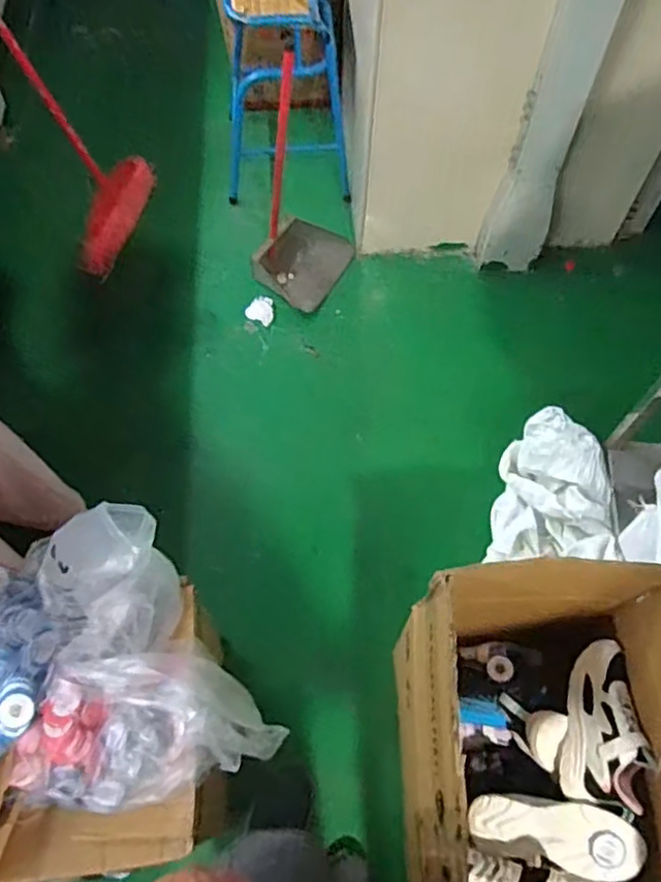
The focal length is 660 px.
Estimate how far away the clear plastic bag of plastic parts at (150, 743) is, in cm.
96.7
